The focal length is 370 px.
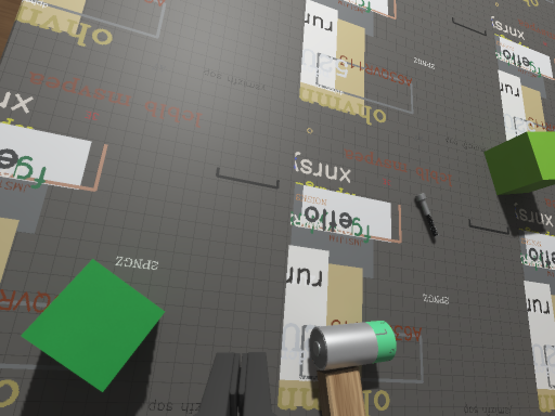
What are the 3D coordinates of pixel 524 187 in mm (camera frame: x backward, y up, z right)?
(-324, 18, 218)

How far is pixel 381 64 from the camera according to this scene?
0.334 m

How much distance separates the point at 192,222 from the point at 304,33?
0.192m

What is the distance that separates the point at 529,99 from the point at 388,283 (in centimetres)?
28.2

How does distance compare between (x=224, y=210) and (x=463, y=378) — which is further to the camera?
(x=463, y=378)

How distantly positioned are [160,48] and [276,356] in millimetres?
229

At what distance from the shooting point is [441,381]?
0.885 ft

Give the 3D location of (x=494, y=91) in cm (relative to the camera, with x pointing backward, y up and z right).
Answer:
(-37.9, 12.0, 22.4)

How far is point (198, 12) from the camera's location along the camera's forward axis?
28.3cm

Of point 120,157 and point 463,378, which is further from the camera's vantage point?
point 463,378

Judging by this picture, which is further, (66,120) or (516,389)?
(516,389)

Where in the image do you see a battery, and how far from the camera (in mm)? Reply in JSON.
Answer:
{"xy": [351, 345], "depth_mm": 226}

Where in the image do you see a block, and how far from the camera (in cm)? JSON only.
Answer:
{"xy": [94, 325], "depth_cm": 16.5}

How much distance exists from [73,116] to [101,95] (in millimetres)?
23

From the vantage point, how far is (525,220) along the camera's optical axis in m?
0.344

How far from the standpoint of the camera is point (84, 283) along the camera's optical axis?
0.168m

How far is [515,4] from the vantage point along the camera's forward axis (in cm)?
43.4

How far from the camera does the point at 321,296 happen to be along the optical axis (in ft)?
0.839

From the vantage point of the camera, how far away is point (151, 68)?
0.258m

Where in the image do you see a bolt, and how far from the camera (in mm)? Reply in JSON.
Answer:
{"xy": [426, 212], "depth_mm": 300}
